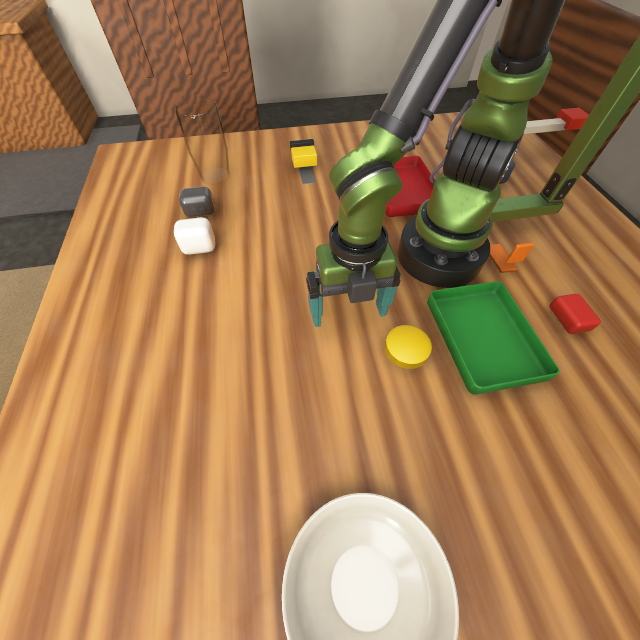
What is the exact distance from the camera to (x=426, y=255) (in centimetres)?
61.7

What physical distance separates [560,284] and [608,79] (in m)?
0.89

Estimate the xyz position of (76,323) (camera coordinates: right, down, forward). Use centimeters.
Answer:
(-43.3, 0.6, 58.5)

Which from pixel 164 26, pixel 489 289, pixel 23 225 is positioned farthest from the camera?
pixel 23 225

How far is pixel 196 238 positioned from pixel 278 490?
1.554ft

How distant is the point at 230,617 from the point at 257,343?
351 millimetres

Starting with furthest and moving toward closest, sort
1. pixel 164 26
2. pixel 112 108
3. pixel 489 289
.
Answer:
pixel 112 108, pixel 164 26, pixel 489 289

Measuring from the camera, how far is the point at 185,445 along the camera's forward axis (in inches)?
18.43

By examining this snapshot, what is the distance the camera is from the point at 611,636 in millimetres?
356

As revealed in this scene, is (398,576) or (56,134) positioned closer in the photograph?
(398,576)

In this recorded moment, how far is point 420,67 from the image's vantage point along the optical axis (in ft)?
0.89

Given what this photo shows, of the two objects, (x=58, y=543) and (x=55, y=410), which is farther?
(x=55, y=410)

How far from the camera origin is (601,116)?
0.51 metres

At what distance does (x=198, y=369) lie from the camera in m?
0.54

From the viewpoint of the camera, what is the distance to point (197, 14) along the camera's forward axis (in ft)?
3.67

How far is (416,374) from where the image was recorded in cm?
53.0

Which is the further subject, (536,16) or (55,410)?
(55,410)

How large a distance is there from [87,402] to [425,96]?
1.938 ft

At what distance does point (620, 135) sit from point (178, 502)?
2.84 metres

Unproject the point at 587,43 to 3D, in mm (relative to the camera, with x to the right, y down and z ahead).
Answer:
(869, -899, 1069)

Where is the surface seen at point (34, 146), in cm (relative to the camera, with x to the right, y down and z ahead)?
(-200.6, -121.9, 231.1)

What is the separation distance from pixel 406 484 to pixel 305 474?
13.6 centimetres

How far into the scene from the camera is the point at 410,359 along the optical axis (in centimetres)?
52.1
